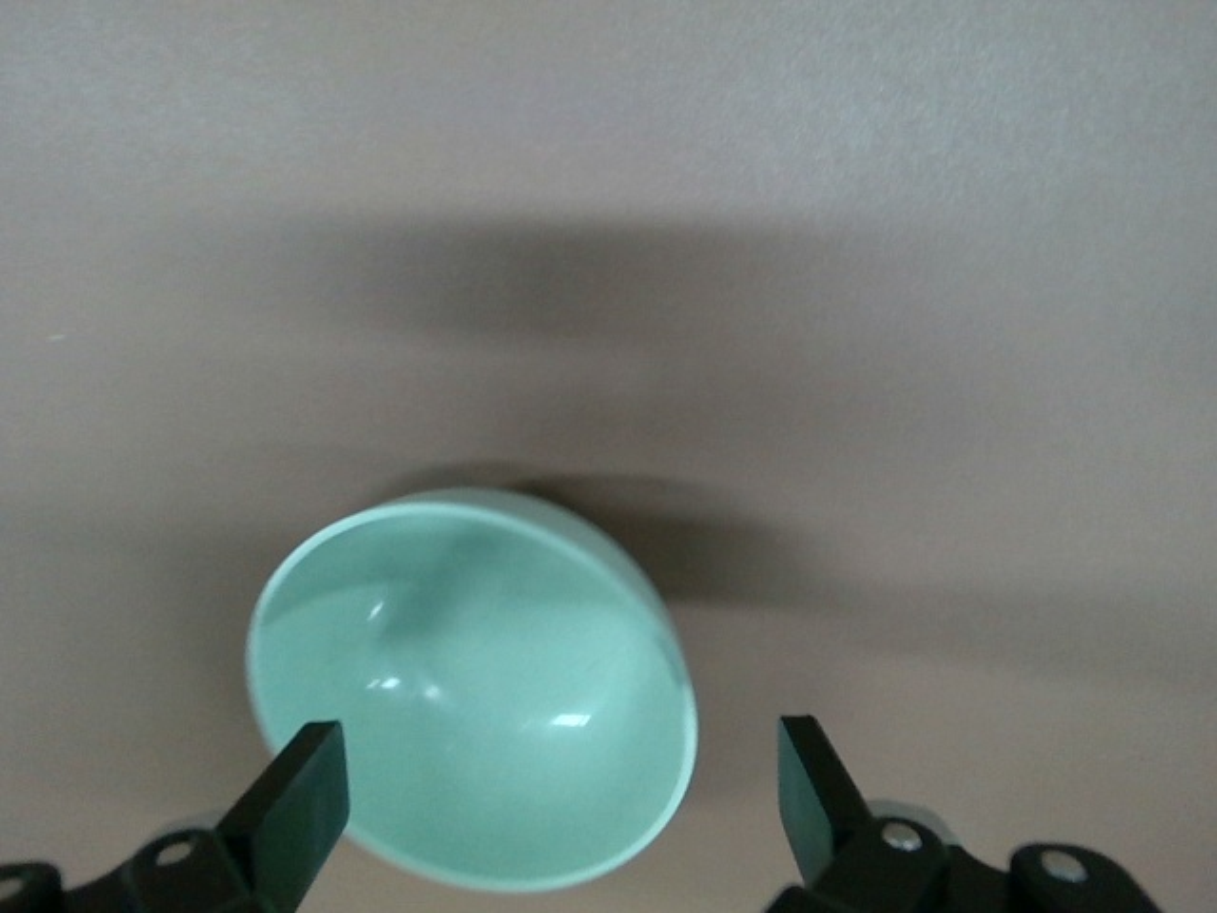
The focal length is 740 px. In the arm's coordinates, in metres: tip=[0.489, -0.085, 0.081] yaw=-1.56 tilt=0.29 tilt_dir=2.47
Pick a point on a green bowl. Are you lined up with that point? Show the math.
Green bowl: at (491, 651)
Going straight down, the gripper lands at: (626, 550)
Error right in the image ≈ -0.047 m
Error up in the image ≈ -0.039 m
Image right, in the arm's axes = (cos(yaw), sin(yaw)) = (cos(-1.56), sin(-1.56)) = (0.011, -1.000)
Image up, in the arm's axes = (-sin(yaw), cos(yaw)) = (1.000, 0.011)
Move = error right · image right + error up · image up = -0.047 · (0.011, -1.000) + (-0.039) · (1.000, 0.011) = (-0.040, 0.047) m
Goal = tip + move = (0.489, -0.085) + (-0.040, 0.047) = (0.449, -0.038) m
Distance to move = √((-0.040)² + 0.047²) = 0.062 m
Lined up (within 0.02 m)? 0.062 ≥ 0.02, so no
